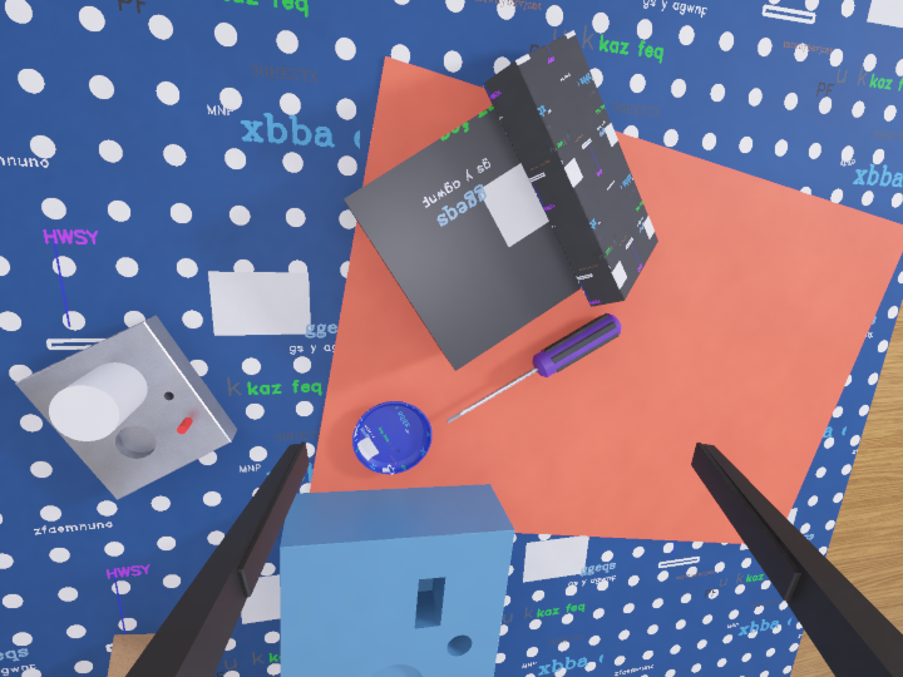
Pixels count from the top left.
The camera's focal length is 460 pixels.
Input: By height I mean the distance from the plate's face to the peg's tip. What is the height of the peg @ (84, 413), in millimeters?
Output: 34
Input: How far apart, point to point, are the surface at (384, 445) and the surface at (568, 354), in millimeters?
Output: 137
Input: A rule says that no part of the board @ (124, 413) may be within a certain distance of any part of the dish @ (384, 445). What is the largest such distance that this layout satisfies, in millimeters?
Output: 70
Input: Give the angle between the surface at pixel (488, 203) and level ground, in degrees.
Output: 0
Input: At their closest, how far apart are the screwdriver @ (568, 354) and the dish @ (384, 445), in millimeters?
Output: 11
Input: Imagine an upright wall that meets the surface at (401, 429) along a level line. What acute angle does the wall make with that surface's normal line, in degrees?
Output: 0
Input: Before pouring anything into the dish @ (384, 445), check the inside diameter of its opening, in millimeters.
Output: 50
